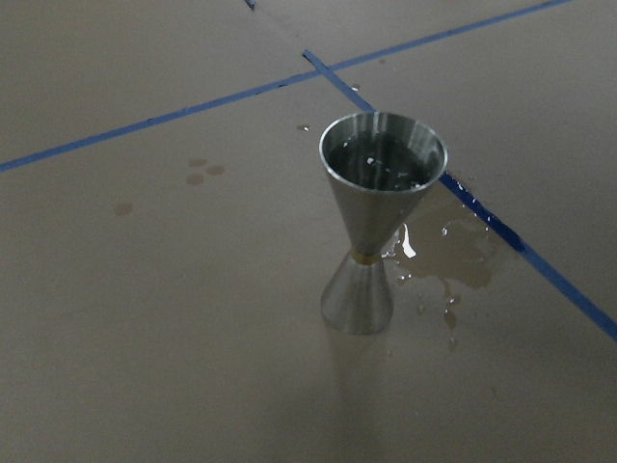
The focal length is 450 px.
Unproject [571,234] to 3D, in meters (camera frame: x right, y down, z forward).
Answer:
(0.173, 0.001, 0.296)

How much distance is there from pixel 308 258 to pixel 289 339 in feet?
0.181

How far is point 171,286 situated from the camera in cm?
26.9

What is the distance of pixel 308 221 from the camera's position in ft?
0.990

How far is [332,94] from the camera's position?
396 millimetres

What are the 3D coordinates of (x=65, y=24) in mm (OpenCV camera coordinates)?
(-260, -224, 476)

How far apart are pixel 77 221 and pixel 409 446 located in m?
0.247

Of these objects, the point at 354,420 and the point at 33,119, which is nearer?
the point at 354,420

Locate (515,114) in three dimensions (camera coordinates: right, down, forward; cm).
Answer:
(17.4, -10.1, 37.9)

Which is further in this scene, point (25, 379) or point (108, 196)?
point (108, 196)

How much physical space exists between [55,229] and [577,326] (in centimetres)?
32.8

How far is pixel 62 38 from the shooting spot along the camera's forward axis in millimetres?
458

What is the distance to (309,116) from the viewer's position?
37.5 cm

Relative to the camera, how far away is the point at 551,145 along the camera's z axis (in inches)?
13.91

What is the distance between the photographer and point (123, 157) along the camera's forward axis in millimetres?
342

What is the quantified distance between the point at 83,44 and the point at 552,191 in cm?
45.0

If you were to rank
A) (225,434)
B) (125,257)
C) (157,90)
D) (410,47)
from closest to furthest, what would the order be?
(225,434) < (125,257) < (157,90) < (410,47)

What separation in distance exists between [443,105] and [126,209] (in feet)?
0.887

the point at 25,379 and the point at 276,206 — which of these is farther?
the point at 276,206

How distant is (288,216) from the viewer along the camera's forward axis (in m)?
0.304

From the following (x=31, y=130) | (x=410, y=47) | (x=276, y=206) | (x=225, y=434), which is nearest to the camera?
(x=225, y=434)

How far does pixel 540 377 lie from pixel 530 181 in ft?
0.499

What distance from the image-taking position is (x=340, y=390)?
230 millimetres
